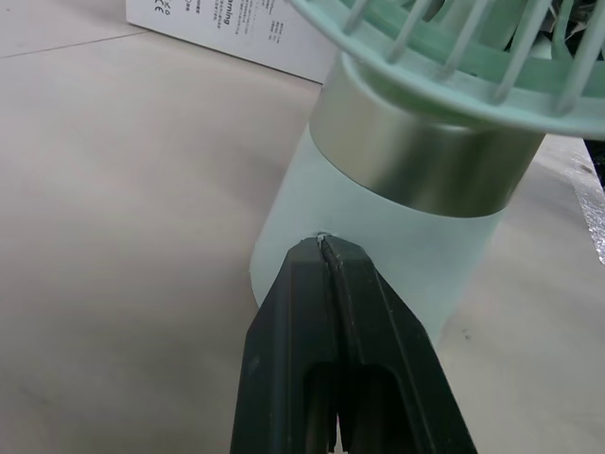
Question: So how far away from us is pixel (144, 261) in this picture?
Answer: 11.8 cm.

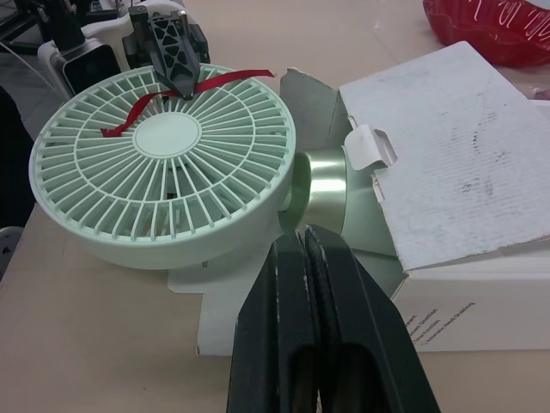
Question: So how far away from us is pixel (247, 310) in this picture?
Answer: 6.6 cm.

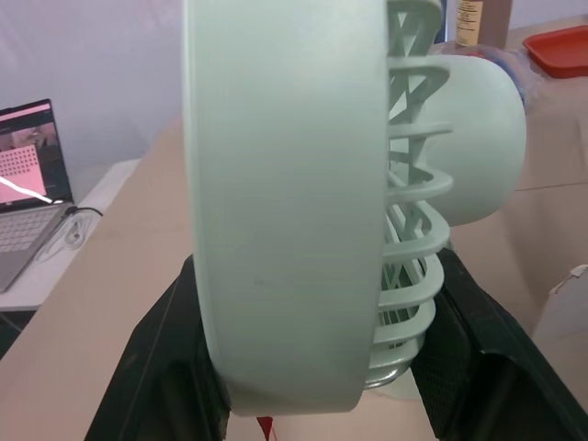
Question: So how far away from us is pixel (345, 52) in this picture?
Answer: 5.4 cm.

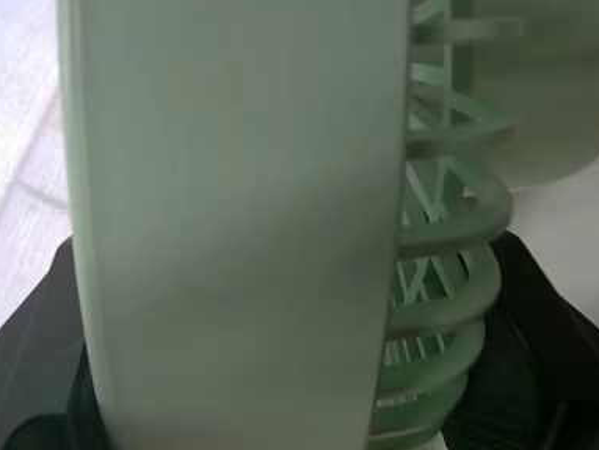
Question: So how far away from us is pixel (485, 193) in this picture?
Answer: 6.9 cm.

